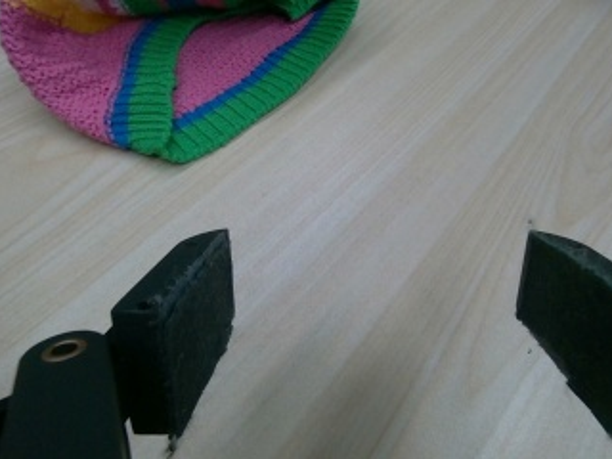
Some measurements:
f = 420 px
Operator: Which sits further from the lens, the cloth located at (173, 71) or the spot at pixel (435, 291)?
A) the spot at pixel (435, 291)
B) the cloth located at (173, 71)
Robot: B)
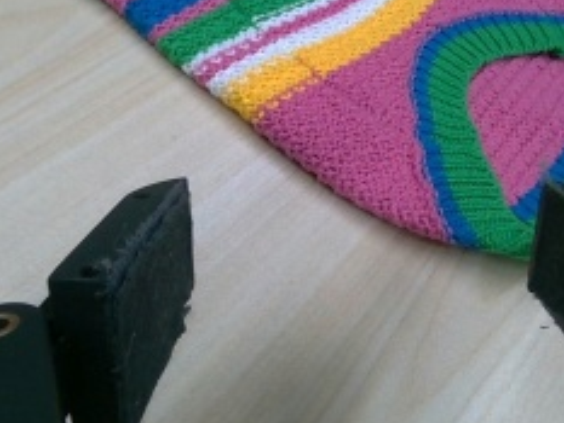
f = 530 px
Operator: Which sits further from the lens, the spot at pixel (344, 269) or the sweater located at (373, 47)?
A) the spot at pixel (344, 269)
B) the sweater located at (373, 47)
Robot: B)
